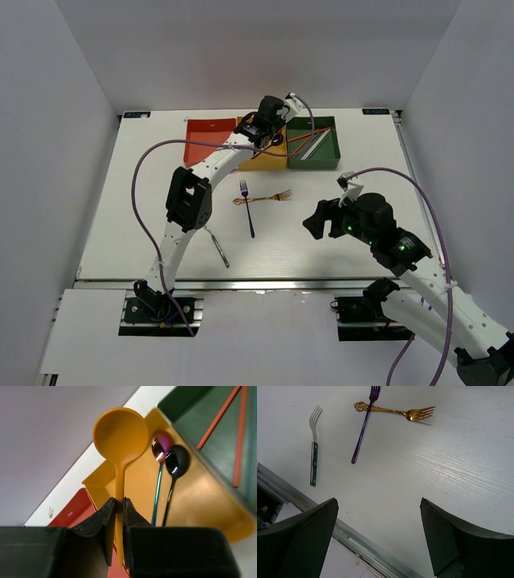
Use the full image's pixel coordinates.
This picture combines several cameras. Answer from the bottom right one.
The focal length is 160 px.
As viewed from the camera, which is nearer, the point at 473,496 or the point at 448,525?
the point at 448,525

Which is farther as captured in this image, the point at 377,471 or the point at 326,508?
the point at 377,471

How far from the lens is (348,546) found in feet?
1.150

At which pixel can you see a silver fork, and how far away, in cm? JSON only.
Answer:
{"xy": [314, 450], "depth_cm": 40.6}

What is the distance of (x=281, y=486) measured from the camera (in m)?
0.457

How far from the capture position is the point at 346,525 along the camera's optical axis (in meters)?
0.355

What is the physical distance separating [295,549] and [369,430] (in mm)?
326

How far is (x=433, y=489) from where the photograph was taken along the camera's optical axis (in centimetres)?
29.7

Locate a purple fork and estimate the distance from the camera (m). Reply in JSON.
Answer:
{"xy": [362, 430], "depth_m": 0.369}

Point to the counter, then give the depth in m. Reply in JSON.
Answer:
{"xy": [457, 465], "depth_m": 0.287}

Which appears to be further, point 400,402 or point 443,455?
point 400,402

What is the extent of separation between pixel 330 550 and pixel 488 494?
33.8 centimetres

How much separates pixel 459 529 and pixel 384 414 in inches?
13.23

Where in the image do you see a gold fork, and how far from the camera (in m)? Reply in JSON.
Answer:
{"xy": [393, 411], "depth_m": 0.347}

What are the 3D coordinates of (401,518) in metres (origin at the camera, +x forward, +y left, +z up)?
(0.312, -0.031, -0.067)

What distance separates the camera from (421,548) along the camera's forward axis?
0.291m

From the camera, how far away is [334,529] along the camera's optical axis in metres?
0.369

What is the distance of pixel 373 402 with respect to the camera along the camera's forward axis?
37.1 centimetres

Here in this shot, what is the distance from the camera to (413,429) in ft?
1.073

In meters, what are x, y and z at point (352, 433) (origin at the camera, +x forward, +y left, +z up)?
(0.381, 0.082, 0.123)

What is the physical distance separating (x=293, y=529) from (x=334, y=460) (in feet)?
1.088
